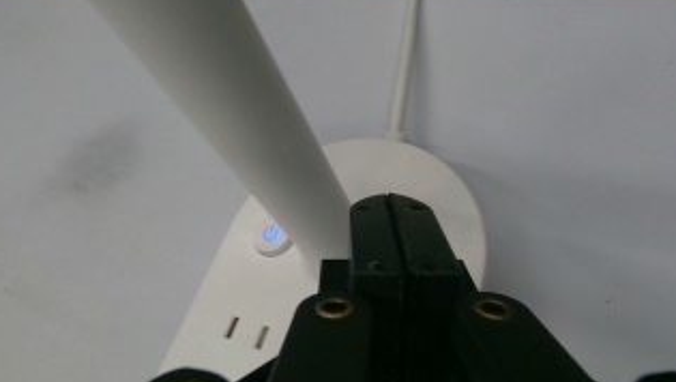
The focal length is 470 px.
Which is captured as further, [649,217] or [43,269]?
[43,269]

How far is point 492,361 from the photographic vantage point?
0.194 feet

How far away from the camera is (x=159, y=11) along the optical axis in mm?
74

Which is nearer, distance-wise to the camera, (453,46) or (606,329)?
(606,329)

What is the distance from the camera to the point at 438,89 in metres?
0.229

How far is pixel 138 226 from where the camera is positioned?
23.9 cm

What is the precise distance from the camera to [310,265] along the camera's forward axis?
0.153 meters

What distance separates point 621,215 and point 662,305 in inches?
1.37

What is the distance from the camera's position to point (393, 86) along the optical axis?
239 millimetres

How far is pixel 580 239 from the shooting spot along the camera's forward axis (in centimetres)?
17.2

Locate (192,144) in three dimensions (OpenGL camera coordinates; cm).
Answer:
(-8.1, 2.6, -25.8)

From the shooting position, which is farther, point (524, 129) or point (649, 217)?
point (524, 129)

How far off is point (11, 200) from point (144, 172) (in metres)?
0.096

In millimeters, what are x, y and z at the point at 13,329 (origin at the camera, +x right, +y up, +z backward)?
(-160, -69, -229)

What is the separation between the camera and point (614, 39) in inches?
8.37

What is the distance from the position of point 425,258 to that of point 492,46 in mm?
186

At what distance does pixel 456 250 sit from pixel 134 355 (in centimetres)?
14.5
